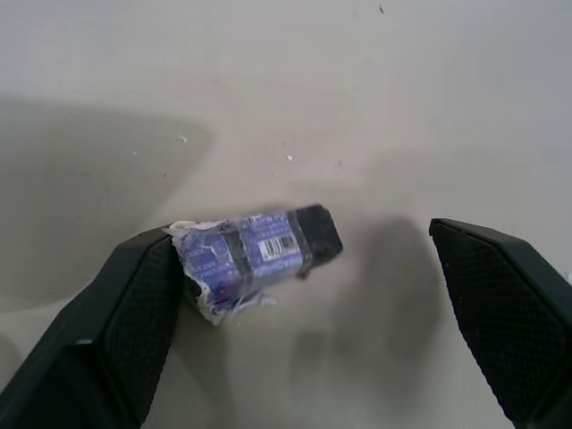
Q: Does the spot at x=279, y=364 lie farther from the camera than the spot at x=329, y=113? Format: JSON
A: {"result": false}
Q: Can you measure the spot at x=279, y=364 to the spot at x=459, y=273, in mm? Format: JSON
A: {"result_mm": 53}
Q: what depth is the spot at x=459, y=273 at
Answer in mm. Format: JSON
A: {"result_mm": 88}
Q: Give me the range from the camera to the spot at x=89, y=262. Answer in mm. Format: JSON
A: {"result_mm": 94}
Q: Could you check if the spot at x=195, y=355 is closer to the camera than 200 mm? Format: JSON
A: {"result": true}
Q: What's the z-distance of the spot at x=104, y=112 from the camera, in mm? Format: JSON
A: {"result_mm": 110}
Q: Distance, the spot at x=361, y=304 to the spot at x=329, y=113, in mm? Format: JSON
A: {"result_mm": 66}
